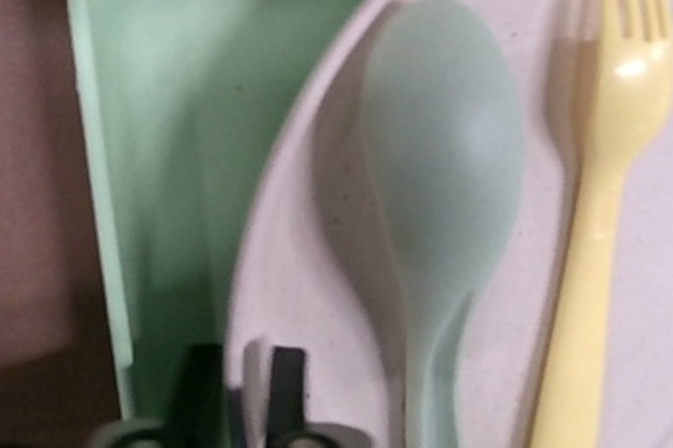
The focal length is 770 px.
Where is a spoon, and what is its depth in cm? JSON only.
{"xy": [439, 119], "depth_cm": 14.6}
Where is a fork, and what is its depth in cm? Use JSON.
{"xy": [636, 56], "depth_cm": 17.3}
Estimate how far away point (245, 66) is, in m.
0.155
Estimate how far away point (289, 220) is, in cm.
15.9
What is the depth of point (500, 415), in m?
0.199
